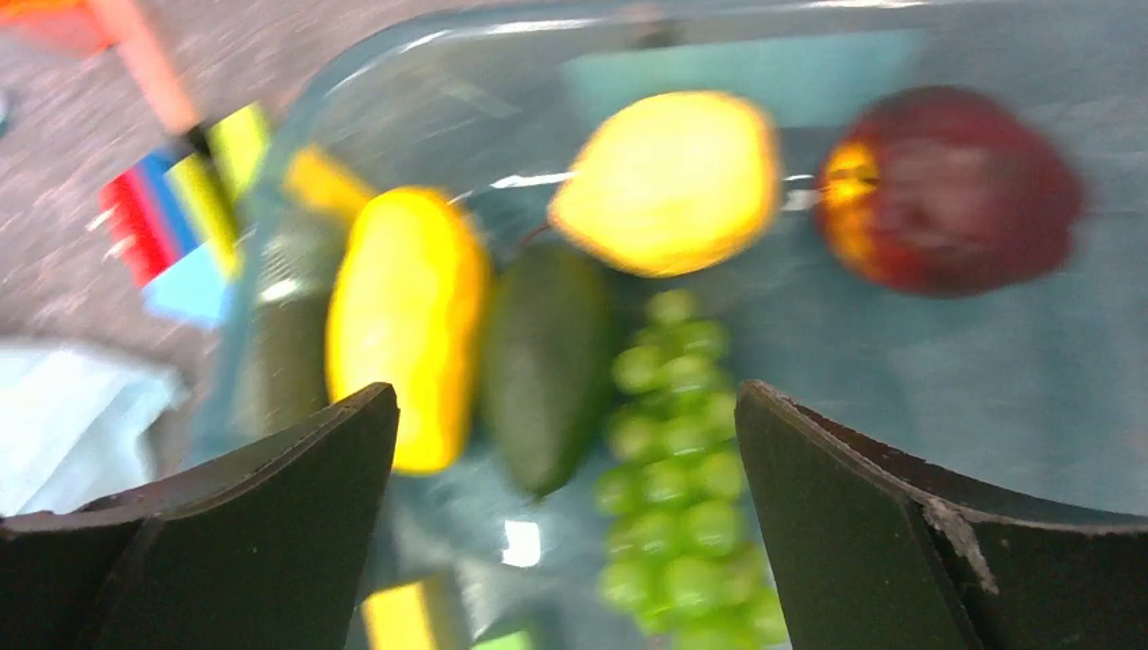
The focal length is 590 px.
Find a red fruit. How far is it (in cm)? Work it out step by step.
Position in the image: (948, 190)
Edge pixels: (921, 295), (981, 95)
Size in the image = sqrt((981 - 921)**2 + (295 - 95)**2) = 209 px
Physical size ~ 6.9 cm
Distance = focal length * physical size / size in the image = 590 * 6.9 / 209 = 19.5 cm
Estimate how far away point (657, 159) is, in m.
0.21
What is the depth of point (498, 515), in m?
0.27
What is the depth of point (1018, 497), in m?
0.08
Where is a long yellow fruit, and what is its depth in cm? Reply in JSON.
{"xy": [406, 345], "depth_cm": 23.3}
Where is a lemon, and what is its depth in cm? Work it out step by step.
Position in the image: (670, 183)
Edge pixels: (625, 271), (730, 94)
Size in the image = sqrt((730 - 625)**2 + (271 - 94)**2) = 206 px
Physical size ~ 7.5 cm
Distance = focal length * physical size / size in the image = 590 * 7.5 / 206 = 21.5 cm
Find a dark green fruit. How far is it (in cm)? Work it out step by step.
Position in the image: (542, 366)
Edge pixels: (525, 493), (568, 244)
Size in the image = sqrt((568 - 525)**2 + (493 - 244)**2) = 253 px
Physical size ~ 9.9 cm
Distance = focal length * physical size / size in the image = 590 * 9.9 / 253 = 23.1 cm
